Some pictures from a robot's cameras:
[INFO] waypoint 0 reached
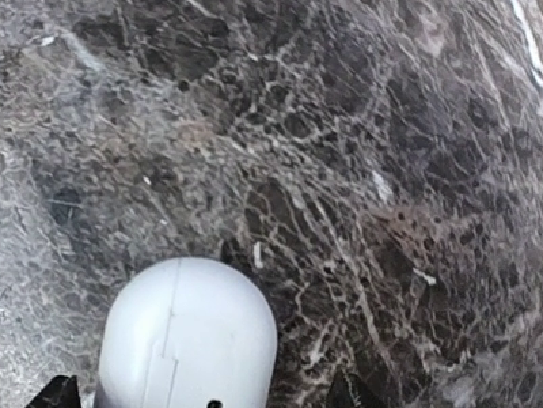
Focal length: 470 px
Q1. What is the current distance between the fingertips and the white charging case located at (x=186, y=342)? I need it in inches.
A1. 0.6 inches.

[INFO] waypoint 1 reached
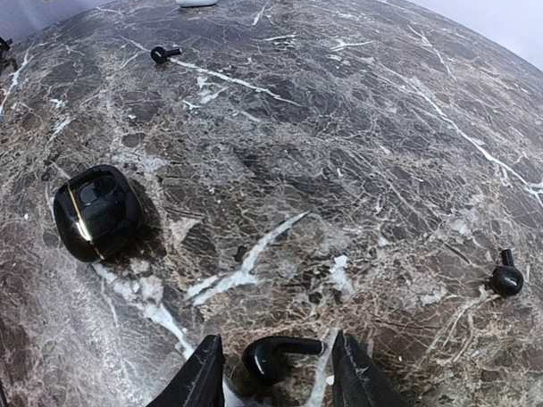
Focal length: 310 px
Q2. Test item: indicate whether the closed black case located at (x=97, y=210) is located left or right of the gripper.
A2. Left.

